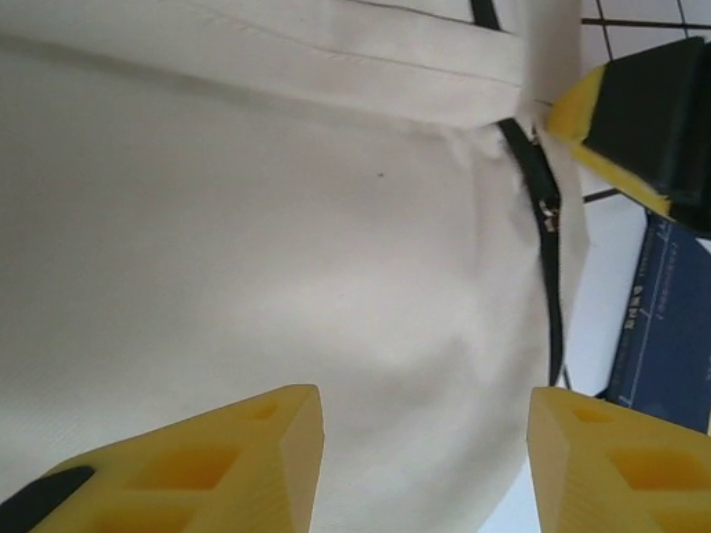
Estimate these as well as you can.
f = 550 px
Seen in this image, does the gripper lie right or left of the black strap at pixel (529,157)?
A: left
B: right

A

The navy book at pixel (686,360) right of hand?
A: No
B: Yes

B

To reach the black strap at pixel (529,157) in this image, which way should the navy book at pixel (686,360) go vertically?
A: down
B: up

B

